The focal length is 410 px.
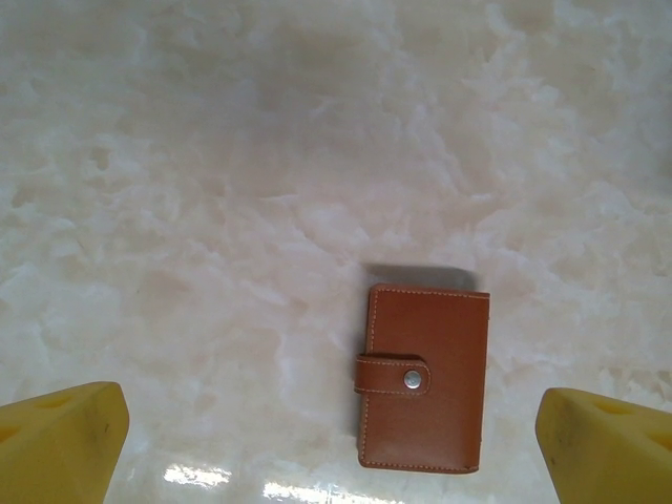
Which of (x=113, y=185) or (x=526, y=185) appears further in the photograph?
(x=526, y=185)

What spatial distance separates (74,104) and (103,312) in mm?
124

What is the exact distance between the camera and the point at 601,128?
0.28 m

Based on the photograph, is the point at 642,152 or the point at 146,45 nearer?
the point at 146,45

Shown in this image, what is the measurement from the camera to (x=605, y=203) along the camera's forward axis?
27.9cm

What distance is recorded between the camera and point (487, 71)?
10.73 inches

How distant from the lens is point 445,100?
0.880 feet

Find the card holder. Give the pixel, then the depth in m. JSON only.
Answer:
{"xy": [424, 378], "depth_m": 0.232}

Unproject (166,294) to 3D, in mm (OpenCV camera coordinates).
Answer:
(-95, 23, 242)

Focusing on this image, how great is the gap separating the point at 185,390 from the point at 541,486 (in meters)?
0.23

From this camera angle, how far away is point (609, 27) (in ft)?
0.94

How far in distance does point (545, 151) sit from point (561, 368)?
0.14 m

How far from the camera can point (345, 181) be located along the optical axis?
0.846 feet

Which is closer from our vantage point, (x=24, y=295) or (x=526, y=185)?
(x=24, y=295)

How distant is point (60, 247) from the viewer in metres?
0.24

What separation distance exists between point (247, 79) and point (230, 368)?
176 mm

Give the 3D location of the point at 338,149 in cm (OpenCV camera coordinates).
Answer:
(0.6, -6.6, 25.8)

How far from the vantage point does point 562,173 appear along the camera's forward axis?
0.28m
